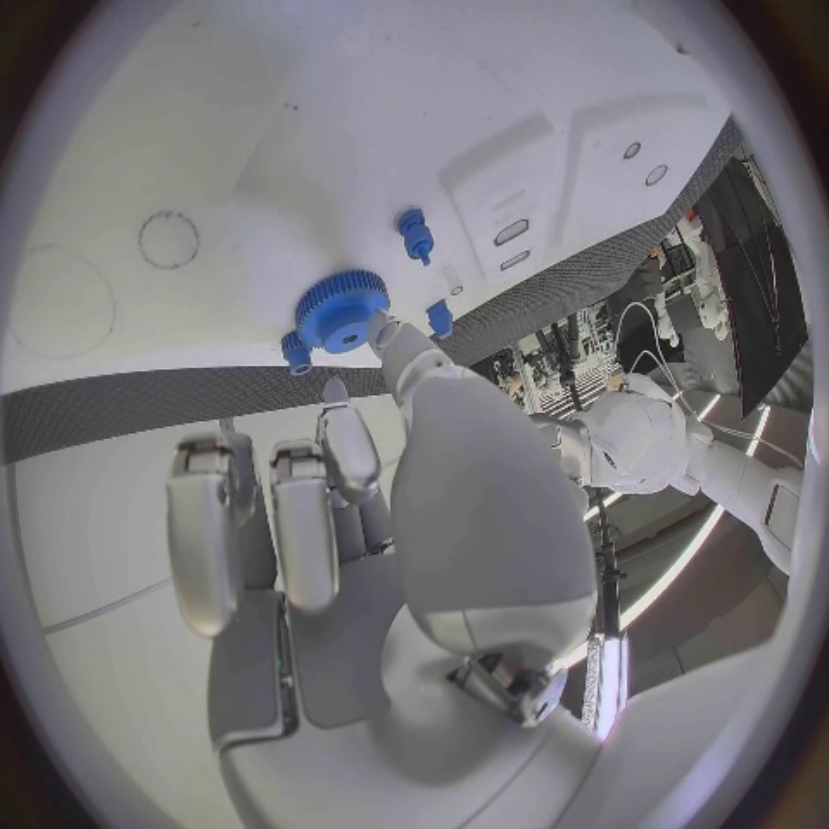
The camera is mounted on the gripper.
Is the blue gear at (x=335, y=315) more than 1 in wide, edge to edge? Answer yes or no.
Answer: yes
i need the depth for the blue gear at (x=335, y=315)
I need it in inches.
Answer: approximately 5.2 in
